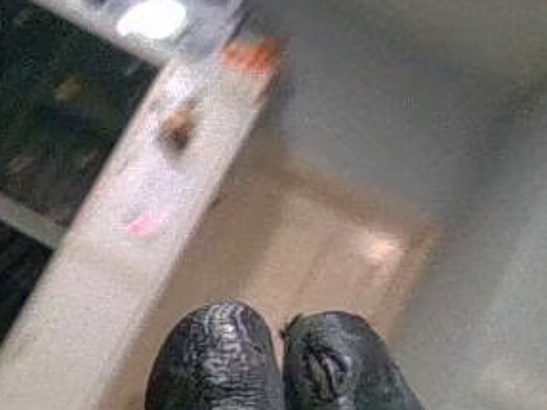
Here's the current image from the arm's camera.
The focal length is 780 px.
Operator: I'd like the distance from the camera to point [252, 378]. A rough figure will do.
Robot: 0.07 meters
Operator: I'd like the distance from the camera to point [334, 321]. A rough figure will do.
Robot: 0.09 meters
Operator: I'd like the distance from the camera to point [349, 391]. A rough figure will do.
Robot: 0.07 meters
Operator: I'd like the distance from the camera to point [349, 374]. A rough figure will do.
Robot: 0.08 meters
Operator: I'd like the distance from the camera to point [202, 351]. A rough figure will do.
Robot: 0.08 meters
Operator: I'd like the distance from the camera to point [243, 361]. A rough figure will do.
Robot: 0.08 meters
